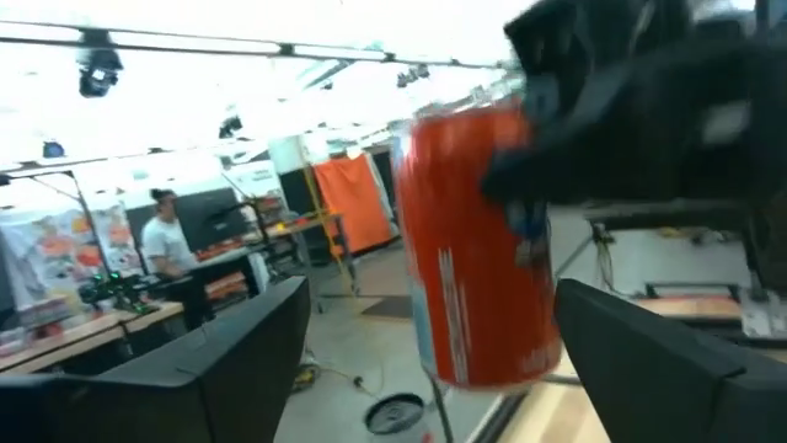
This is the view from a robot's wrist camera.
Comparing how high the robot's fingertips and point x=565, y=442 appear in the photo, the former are higher.
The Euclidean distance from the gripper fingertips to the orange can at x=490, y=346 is 0.067 metres.
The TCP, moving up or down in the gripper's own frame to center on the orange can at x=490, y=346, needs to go 0.047 metres down.
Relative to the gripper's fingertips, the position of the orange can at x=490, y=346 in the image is lower.
